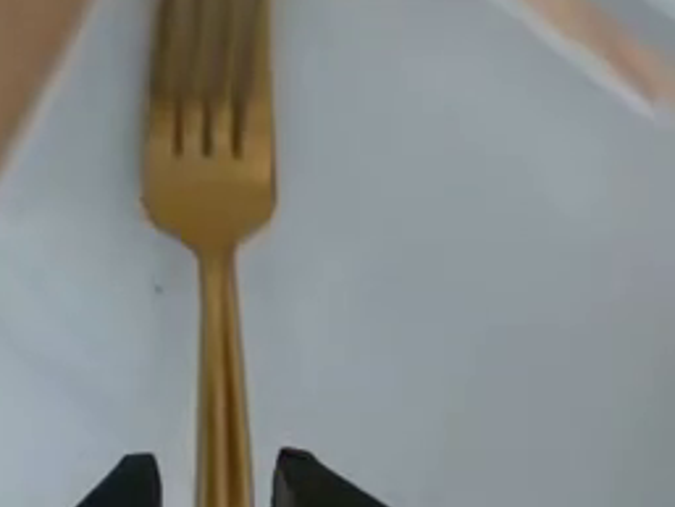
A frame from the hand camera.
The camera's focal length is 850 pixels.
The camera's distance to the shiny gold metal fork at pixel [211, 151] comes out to 169 mm.
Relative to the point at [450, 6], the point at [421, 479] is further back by 37 mm.
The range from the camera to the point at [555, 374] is 243 mm.
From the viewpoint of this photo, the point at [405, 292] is 220 mm away.
